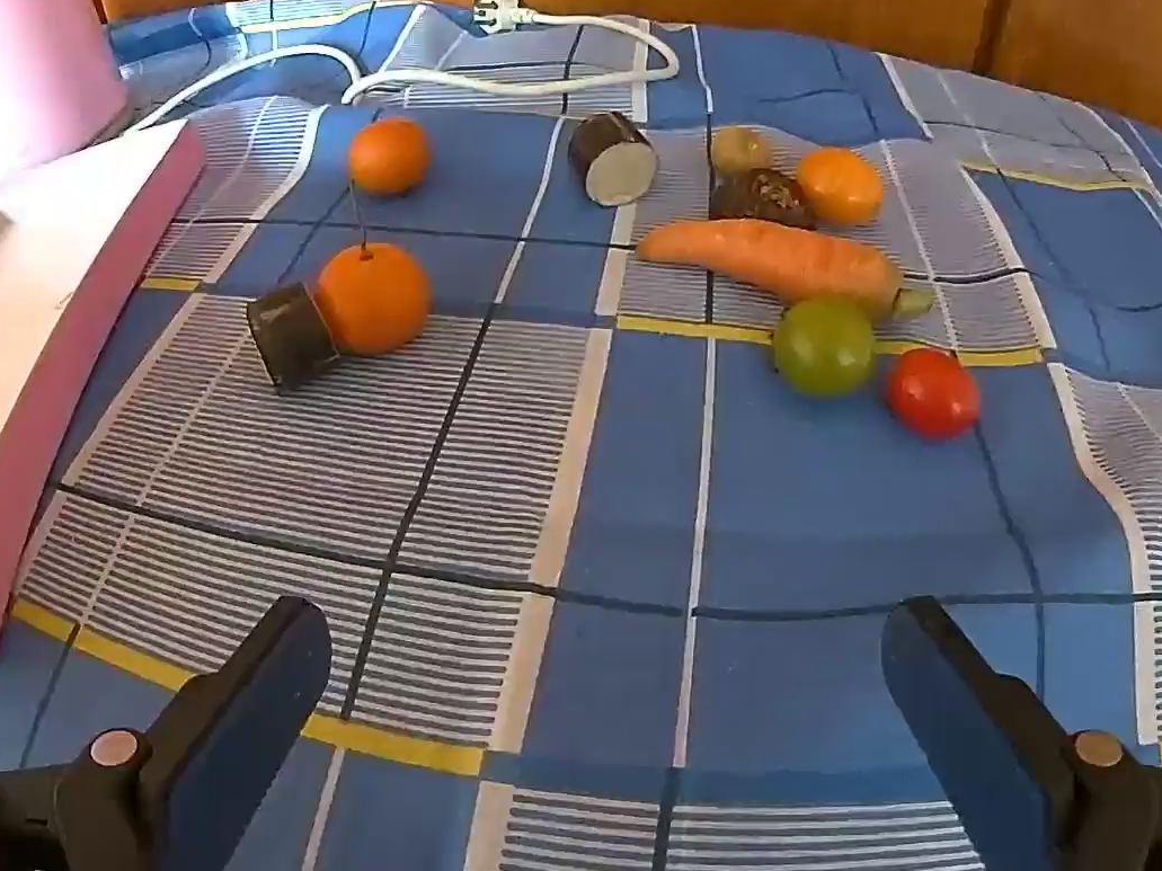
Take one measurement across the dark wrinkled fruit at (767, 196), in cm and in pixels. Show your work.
Real size: about 3.8 cm
Edges: (714, 190), (807, 201)
Apparent size = sqrt((807 - 714)^2 + (201 - 190)^2) = 94 px
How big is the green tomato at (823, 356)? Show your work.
Real size: about 3.1 cm
Edges: (823, 298), (823, 397)
Apparent size = 397 - 298 = 99 px
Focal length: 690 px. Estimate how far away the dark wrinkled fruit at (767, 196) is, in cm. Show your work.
Distance = focal length * real size / apparent size = 690 * 3.8 / 94 = 27.9 cm
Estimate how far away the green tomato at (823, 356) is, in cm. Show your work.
Distance = focal length * real size / apparent size = 690 * 3.1 / 99 = 21.6 cm
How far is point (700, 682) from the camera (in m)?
0.149
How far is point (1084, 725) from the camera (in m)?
0.128
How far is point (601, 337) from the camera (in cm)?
23.6
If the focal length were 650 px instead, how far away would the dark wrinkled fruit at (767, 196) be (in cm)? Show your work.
Distance = focal length * real size / apparent size = 650 * 3.8 / 94 = 26.3 cm
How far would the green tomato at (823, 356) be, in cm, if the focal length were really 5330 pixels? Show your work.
Distance = focal length * real size / apparent size = 5330 * 3.1 / 99 = 166.9 cm
